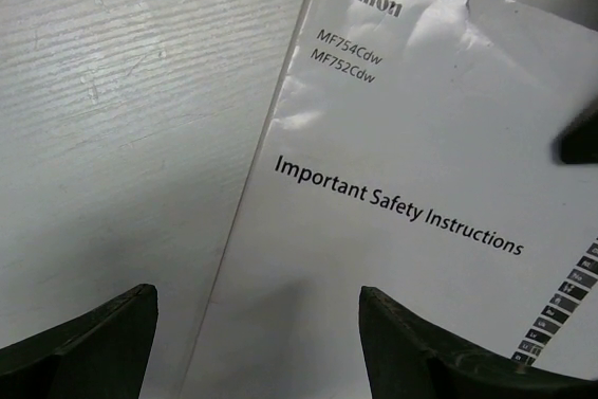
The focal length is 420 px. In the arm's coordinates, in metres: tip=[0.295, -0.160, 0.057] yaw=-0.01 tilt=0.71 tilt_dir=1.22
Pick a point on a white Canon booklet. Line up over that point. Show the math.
White Canon booklet: pixel (407, 178)
Where the gripper would land: (233, 264)
Gap right in the picture ≈ 0.084 m
Gap up in the picture ≈ 0.039 m
Picture right, in the arm's axes = (cos(yaw), sin(yaw)) = (cos(-0.01), sin(-0.01)) = (1.000, -0.010)
Picture up, in the arm's axes = (-sin(yaw), cos(yaw)) = (0.010, 1.000)
Move = gap right · picture right + gap up · picture up = 0.084 · (1.000, -0.010) + 0.039 · (0.010, 1.000) = (0.084, 0.038) m
Goal = tip + move = (0.295, -0.160) + (0.084, 0.038) = (0.379, -0.122) m
Length of the move = √(0.084² + 0.038²) = 0.092 m
Lined up before moving (within 0.02 m)? 0.092 ≥ 0.02, so no
